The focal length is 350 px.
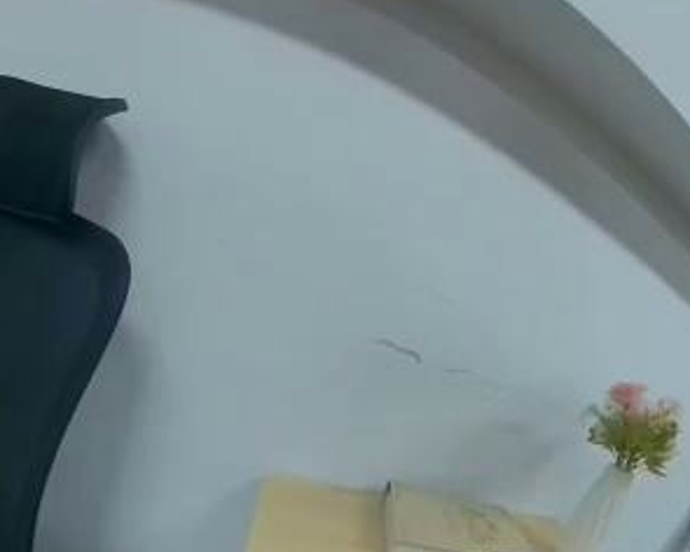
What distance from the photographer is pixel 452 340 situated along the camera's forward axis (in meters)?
0.54

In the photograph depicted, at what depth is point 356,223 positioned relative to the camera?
20.94 inches

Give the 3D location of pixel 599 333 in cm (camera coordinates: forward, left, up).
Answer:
(54.2, -46.9, -8.6)

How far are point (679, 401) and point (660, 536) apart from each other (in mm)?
520

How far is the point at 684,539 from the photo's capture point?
56.9 centimetres

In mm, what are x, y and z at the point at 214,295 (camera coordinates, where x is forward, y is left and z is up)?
(532, 183, -22)

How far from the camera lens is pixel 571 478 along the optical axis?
1.789ft

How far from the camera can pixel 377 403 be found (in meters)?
0.54

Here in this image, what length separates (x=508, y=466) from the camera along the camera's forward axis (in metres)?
0.54

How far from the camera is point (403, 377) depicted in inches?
21.10

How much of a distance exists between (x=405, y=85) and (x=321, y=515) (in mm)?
636

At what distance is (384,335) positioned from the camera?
535 millimetres

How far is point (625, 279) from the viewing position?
1.774ft

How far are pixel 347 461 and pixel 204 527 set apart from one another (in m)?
0.28

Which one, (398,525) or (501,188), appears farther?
(501,188)

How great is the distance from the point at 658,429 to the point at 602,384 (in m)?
0.24

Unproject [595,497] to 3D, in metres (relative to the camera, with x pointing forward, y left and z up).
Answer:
(0.388, -0.383, -0.349)

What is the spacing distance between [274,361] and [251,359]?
0.03m

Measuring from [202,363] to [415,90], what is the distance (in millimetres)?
494

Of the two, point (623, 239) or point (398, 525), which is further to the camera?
point (623, 239)
